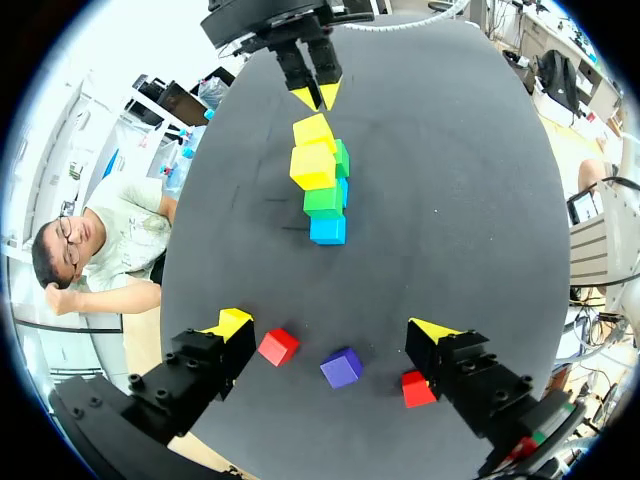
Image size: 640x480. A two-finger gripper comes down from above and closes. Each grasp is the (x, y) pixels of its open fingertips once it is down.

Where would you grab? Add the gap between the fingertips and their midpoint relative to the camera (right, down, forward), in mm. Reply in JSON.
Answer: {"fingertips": [[343, 397], [345, 327]], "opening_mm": 85, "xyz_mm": [16, 128, 197]}

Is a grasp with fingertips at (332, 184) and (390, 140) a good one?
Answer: No

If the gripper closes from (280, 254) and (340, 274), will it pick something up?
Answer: No

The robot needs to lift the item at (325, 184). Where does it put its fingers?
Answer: [[285, 198], [358, 141]]

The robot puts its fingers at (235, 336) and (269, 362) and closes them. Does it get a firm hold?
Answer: No

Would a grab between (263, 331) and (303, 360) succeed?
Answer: Yes

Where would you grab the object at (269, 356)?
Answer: [[265, 332], [300, 360]]

